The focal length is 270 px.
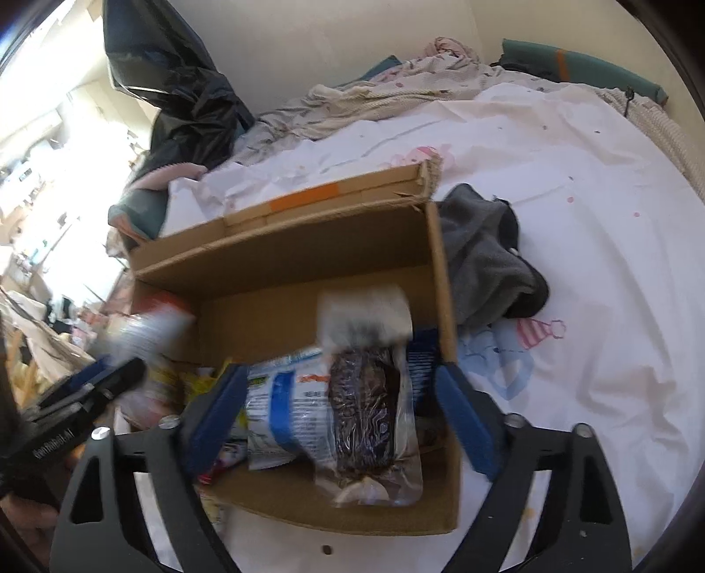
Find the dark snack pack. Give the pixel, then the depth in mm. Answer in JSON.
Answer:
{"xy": [366, 410], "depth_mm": 171}

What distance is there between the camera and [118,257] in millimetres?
743

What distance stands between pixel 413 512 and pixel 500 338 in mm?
170

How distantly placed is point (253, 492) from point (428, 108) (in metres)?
0.811

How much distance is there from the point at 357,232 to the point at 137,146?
3.512m

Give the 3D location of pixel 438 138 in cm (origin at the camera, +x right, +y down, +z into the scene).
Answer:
(19.6, -31.3, 46.0)

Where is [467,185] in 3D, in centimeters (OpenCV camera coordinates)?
(13.5, -11.5, 25.3)

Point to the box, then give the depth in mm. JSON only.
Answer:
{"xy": [282, 256], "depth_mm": 198}

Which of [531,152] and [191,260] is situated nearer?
[191,260]

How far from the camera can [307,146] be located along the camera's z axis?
672mm

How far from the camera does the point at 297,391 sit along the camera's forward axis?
0.183 meters

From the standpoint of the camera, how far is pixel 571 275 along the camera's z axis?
0.203 meters

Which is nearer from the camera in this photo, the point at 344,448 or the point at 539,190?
the point at 344,448

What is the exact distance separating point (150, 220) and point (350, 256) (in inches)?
19.90

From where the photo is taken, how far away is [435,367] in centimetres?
17.6

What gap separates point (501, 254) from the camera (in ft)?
0.663

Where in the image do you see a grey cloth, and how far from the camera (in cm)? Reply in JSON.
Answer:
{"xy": [485, 260], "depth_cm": 20.7}

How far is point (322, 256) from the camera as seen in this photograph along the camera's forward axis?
20.1 cm

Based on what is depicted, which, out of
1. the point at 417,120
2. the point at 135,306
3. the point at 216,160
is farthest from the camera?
the point at 216,160

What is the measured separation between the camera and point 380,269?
0.232m
